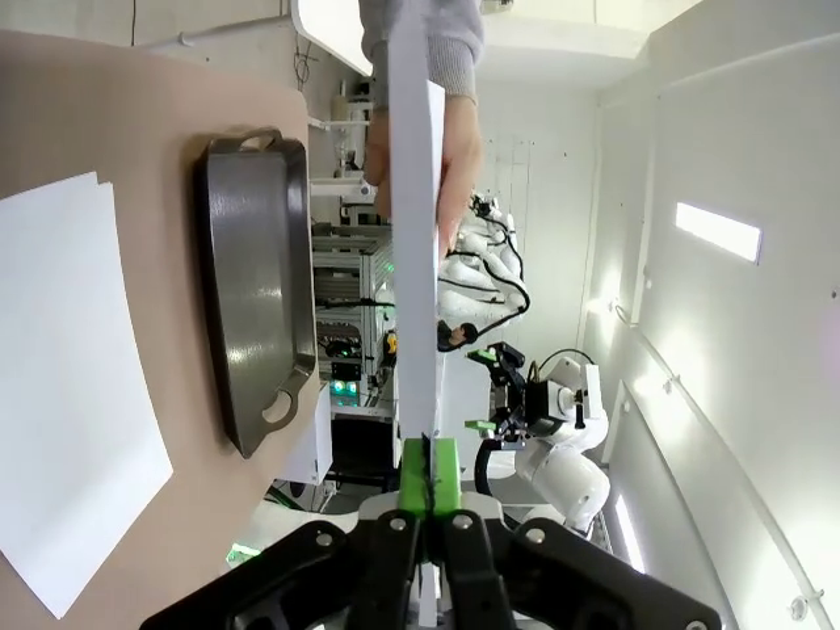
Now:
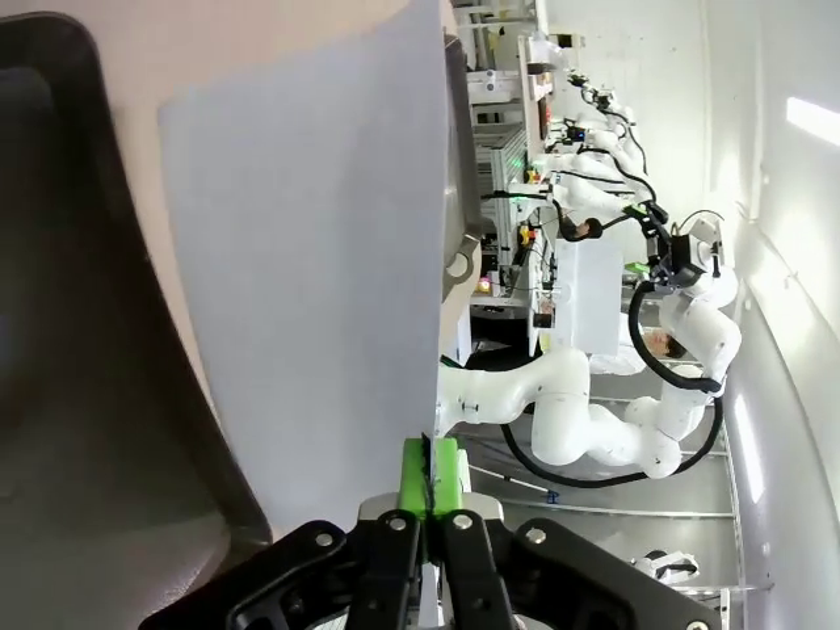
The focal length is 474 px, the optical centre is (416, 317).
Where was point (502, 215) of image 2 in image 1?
[367, 323]
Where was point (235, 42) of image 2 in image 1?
out of view
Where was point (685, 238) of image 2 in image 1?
[543, 385]
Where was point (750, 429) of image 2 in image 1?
[631, 530]
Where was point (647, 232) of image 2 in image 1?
[498, 379]
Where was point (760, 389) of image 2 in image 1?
[641, 490]
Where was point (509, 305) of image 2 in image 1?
[373, 414]
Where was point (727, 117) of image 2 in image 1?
[613, 223]
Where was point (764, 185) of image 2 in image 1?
[647, 290]
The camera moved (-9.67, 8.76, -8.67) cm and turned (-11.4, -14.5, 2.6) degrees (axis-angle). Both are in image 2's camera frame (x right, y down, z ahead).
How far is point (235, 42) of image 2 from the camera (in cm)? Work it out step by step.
In image 1: out of view, so can't triangulate
Depth ≈ 29.5 cm
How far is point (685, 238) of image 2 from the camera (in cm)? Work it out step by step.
In image 1: (543, 385)
Lens distortion: too large to triangulate
Depth ≈ 66.4 cm
